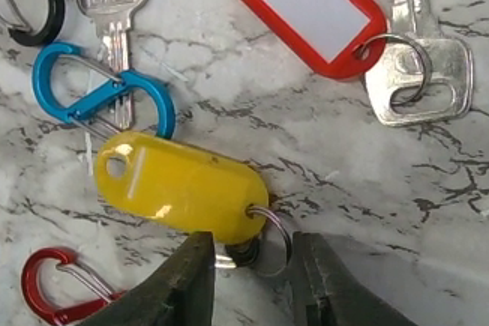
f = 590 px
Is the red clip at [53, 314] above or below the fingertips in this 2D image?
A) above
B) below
B
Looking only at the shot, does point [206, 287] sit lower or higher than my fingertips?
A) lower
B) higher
A
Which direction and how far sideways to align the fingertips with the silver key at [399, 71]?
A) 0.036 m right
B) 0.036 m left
A
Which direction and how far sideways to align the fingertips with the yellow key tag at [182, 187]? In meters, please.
0.018 m left.
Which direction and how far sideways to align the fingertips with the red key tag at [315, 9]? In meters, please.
0.016 m right.
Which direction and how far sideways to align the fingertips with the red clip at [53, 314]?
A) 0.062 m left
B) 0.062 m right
A
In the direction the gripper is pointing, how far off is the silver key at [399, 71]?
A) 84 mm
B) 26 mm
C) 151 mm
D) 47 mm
B
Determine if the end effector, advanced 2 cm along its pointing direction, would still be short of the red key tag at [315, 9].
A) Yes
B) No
A
